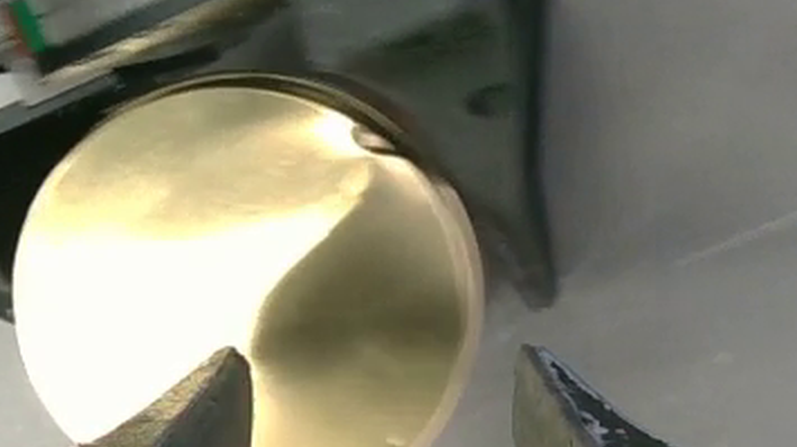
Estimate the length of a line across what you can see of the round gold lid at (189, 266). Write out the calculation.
Real size ≈ 8.3 cm
Edges: (37, 195), (458, 392)
Apparent size = √((458 − 37)² + (392 − 195)²) = 465 px
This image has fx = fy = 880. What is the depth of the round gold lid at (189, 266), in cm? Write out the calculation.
Depth = focal length × real size / apparent size = 880 × 8.3 / 465 = 15.7 cm
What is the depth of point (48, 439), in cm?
25.8
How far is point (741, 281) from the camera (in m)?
0.208
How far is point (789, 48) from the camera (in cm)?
19.7
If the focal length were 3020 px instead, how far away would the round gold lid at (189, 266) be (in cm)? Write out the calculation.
Depth = focal length × real size / apparent size = 3020 × 8.3 / 465 = 53.9 cm
